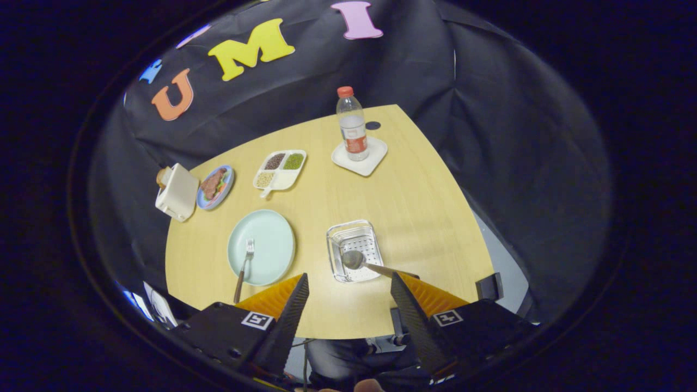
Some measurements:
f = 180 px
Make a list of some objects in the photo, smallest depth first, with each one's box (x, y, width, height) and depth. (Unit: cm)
1. plastic bottle: [337, 86, 32, 75], 34.7 cm
2. white divided tray: [327, 220, 56, 63], 34.9 cm
3. light green plate: [228, 210, 67, 76], 38.1 cm
4. white divided tray: [253, 150, 54, 48], 46.9 cm
5. blue oval plate: [196, 165, 38, 45], 50.9 cm

